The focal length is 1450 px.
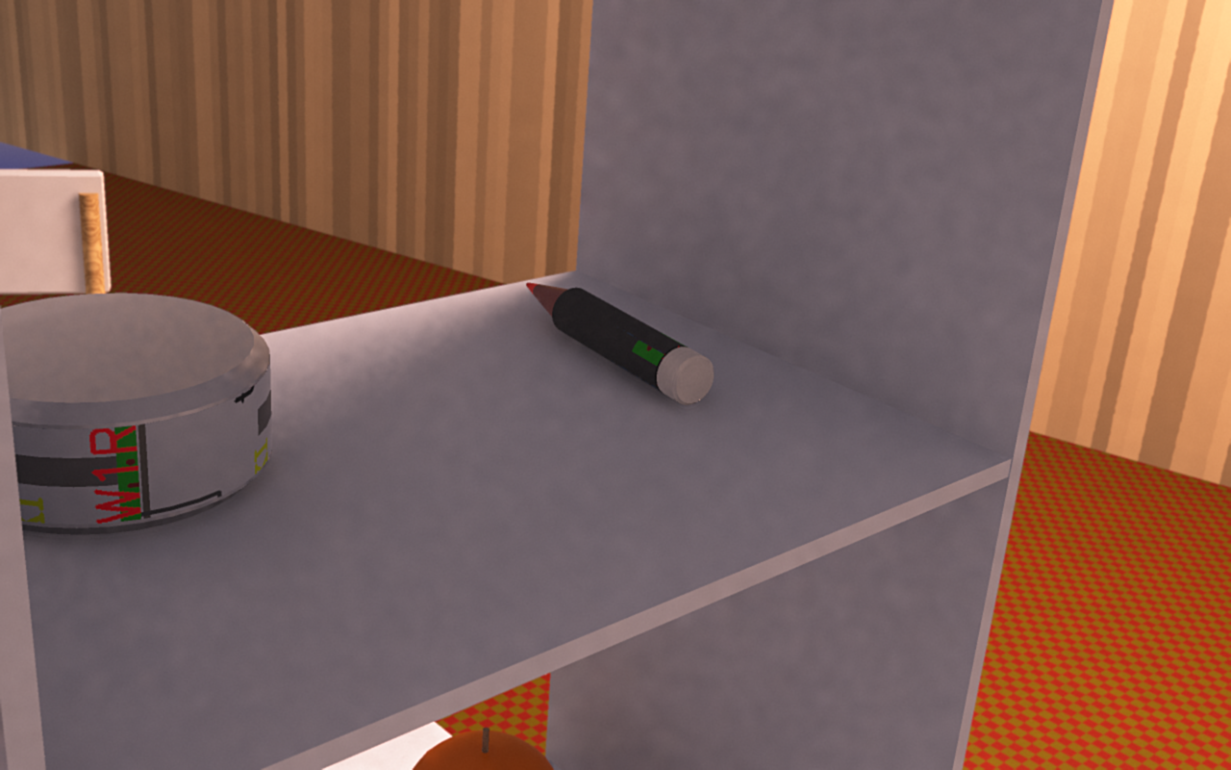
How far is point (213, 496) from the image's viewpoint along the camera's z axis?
1.190 feet

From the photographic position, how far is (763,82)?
0.475 meters

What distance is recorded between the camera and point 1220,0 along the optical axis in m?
3.140

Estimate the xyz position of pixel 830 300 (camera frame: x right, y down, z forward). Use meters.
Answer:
(0.070, -0.027, 0.473)

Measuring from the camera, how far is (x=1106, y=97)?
3.326 m

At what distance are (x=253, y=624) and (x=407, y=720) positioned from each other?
0.155 feet

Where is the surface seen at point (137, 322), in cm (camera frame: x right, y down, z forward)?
(-12.8, -1.7, 38.9)

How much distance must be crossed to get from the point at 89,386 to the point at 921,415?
9.71 inches

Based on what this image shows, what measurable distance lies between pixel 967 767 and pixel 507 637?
7.210ft

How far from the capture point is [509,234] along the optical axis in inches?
171.87

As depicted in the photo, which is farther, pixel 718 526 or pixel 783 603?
pixel 783 603

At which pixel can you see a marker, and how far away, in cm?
(628, 343), 46.3 cm

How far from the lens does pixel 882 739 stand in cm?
49.7

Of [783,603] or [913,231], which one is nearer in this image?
[913,231]

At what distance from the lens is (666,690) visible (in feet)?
1.905

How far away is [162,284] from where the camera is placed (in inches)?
165.68

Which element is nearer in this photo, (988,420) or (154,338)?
(154,338)

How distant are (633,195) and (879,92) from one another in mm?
121
